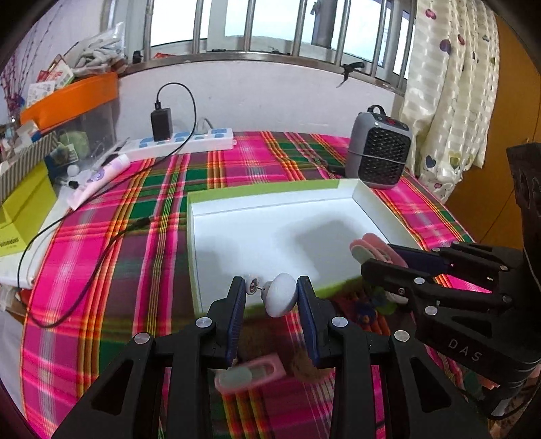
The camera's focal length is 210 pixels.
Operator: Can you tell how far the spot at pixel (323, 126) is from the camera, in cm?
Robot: 59.1
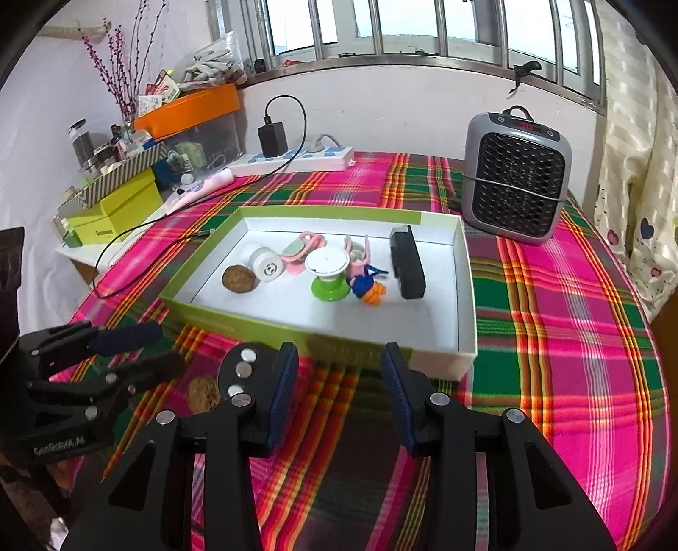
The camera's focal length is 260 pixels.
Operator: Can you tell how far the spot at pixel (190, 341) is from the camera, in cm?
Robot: 19.3
